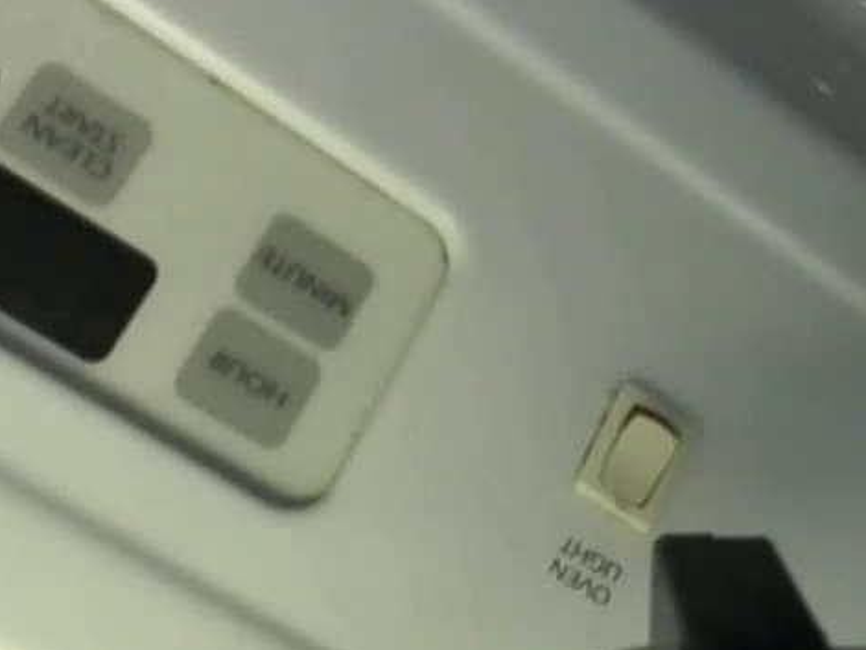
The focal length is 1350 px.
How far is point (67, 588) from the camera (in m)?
0.19
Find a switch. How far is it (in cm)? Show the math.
Position in the image: (627, 475)
Edges: (608, 511), (662, 400)
Apparent span = sqrt((662 - 608)^2 + (511 - 400)^2) = 123 px
Physical span ≈ 2.1 cm
Distance from the camera = focal length * physical span / apparent span = 1350 * 2.1 / 123 = 23.0 cm
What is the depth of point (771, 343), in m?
0.24
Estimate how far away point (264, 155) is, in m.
0.21
